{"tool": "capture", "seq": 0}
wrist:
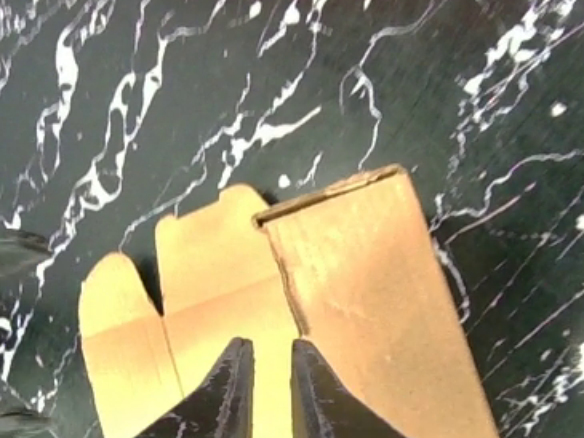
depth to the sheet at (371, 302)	19 cm
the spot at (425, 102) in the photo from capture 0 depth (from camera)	29 cm
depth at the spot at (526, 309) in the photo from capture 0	26 cm
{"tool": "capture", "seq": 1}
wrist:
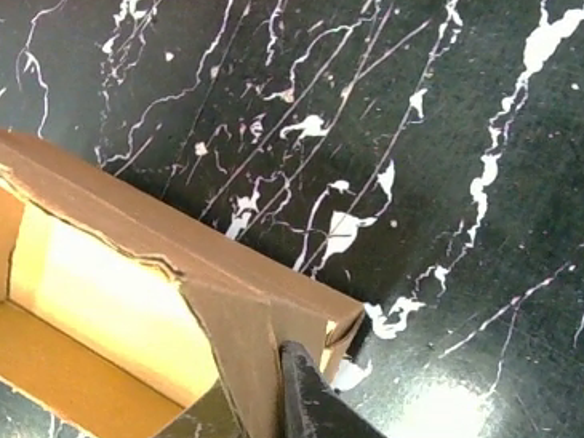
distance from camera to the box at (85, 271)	31 cm
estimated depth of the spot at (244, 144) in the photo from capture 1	29 cm
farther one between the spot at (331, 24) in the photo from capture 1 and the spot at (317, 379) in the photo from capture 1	The spot at (331, 24) in the photo from capture 1
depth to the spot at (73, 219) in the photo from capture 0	36 cm
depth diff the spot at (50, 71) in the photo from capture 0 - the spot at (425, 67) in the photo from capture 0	8 cm
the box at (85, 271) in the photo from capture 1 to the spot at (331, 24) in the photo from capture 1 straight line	16 cm
